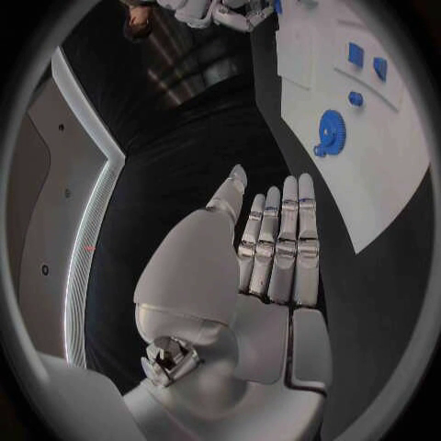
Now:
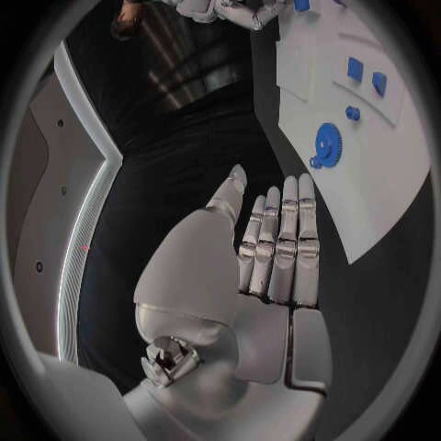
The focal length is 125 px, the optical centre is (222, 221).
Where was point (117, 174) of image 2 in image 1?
[120, 173]
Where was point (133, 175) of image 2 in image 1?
[136, 173]
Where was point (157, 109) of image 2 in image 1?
[158, 107]
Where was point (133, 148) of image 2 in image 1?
[135, 147]
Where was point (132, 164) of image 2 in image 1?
[135, 163]
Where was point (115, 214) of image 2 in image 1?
[119, 213]
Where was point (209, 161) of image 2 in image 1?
[211, 155]
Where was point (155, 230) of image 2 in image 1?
[160, 226]
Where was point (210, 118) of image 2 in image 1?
[211, 112]
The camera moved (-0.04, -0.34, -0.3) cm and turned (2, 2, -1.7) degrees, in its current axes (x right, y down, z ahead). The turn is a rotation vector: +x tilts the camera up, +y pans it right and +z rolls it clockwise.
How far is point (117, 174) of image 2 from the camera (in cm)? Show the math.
Match in image 1: (120, 173)
Lens distortion: too large to triangulate
Depth by eye ≈ 141.4 cm
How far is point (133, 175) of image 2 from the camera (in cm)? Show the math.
Match in image 1: (136, 173)
Lens distortion: too large to triangulate
Depth by eye ≈ 125.5 cm
